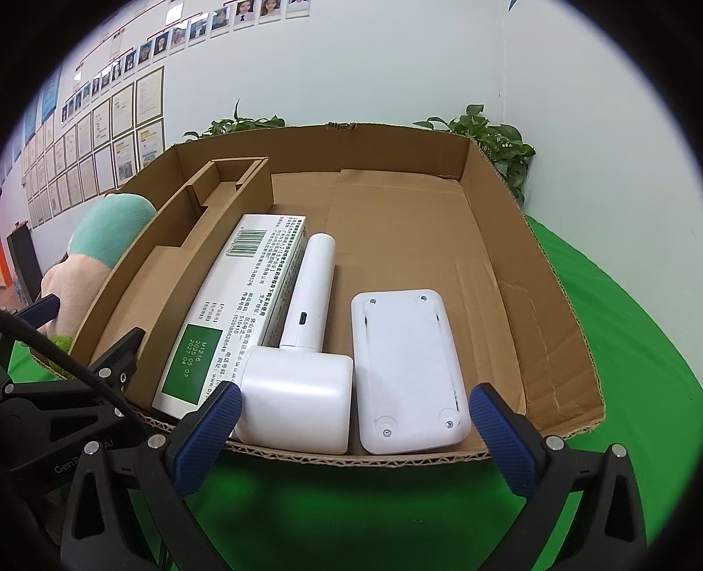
How long would a straight line from point <443, 239> to point <529, 379> be?
[1] 4.5 cm [2] 27.6 cm [3] 8.2 cm [4] 15.1 cm
Answer:
[4] 15.1 cm
What's the range from the camera to point <272, 157>?
[1] 53.8 cm [2] 31.0 cm
Answer:
[2] 31.0 cm
Guess how far point <443, 239> is from the lens.
[1] 17.0 cm [2] 24.5 cm
Answer:
[2] 24.5 cm
